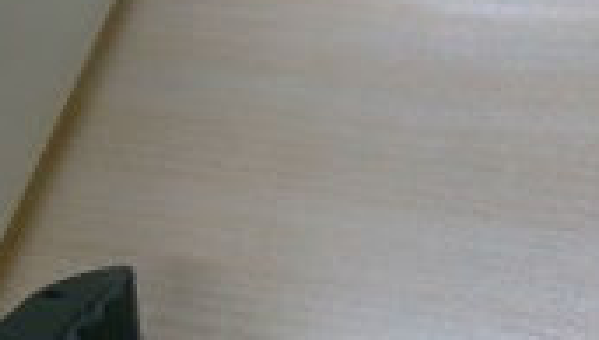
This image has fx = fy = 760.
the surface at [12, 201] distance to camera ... 127 millimeters
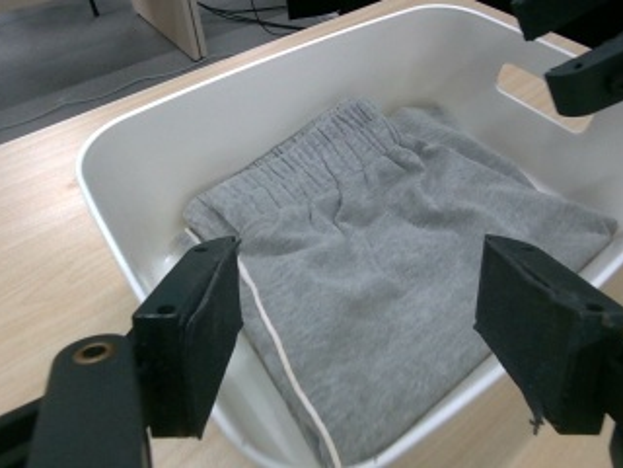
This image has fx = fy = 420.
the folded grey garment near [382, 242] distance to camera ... 260 millimeters
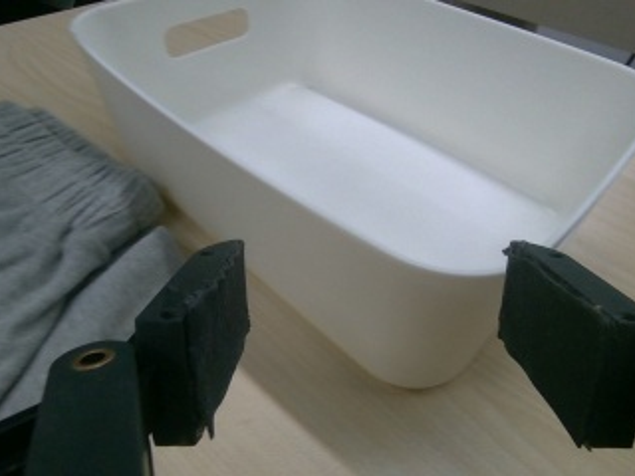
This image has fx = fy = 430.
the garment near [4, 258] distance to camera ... 205 millimeters
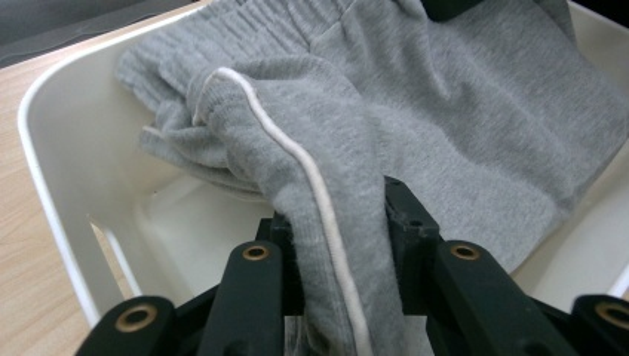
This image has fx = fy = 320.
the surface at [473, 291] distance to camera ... 58 millimeters
